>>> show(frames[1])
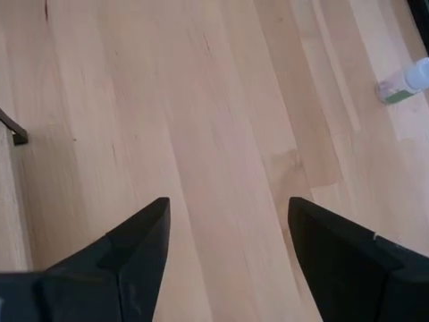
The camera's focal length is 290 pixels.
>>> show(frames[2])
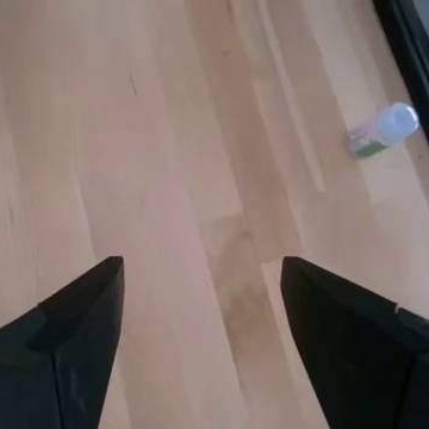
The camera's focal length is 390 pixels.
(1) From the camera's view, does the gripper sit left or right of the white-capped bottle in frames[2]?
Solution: left
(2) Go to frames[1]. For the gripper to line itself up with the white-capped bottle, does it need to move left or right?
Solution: right
